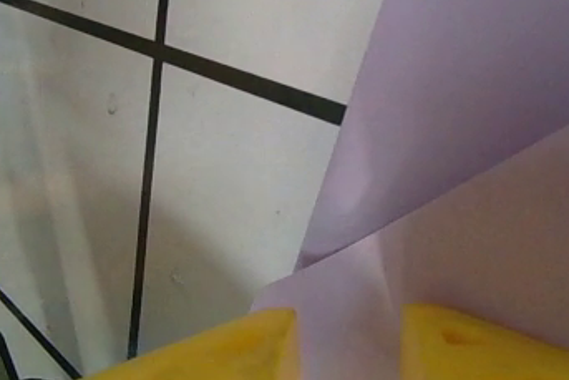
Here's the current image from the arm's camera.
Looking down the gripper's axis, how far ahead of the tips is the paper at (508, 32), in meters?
0.016m.
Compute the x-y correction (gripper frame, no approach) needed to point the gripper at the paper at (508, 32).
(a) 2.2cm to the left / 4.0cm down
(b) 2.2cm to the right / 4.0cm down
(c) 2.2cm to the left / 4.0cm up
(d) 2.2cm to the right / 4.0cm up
(d) 2.2cm to the right / 4.0cm up
